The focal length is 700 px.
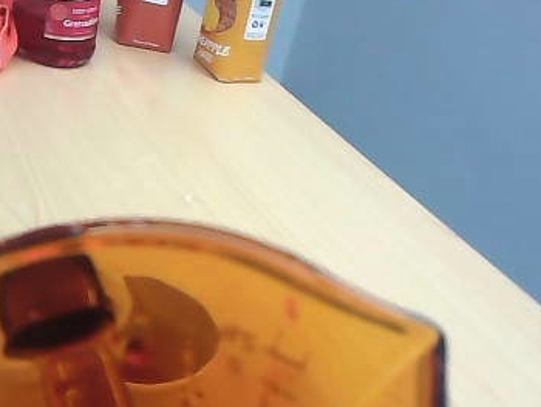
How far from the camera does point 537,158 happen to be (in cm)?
173.5

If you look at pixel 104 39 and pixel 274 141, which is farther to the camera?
pixel 104 39

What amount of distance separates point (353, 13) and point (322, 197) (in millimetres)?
1840

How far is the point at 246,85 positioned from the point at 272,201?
251 mm

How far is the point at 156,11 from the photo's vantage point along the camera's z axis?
834mm

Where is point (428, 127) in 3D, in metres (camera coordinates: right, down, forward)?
(0.453, -0.215, 2.082)

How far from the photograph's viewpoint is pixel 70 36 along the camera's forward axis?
0.737 meters

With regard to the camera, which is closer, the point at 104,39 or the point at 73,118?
the point at 73,118

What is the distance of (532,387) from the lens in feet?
1.724

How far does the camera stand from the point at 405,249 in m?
0.636

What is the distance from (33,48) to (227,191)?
27.7 cm

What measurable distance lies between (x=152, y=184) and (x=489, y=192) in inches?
55.42

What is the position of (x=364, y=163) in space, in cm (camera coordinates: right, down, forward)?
(9.9, -4.2, 76.2)

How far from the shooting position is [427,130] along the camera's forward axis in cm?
208.8

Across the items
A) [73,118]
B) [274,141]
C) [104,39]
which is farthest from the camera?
[104,39]

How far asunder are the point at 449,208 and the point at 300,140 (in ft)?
4.298

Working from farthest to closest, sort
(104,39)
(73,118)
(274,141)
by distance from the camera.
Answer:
1. (104,39)
2. (274,141)
3. (73,118)

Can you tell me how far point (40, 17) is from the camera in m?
0.724

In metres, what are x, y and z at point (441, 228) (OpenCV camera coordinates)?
(0.164, 0.024, 0.690)

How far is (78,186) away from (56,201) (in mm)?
32

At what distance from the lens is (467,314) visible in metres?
0.580

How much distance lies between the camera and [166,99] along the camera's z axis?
2.504 feet
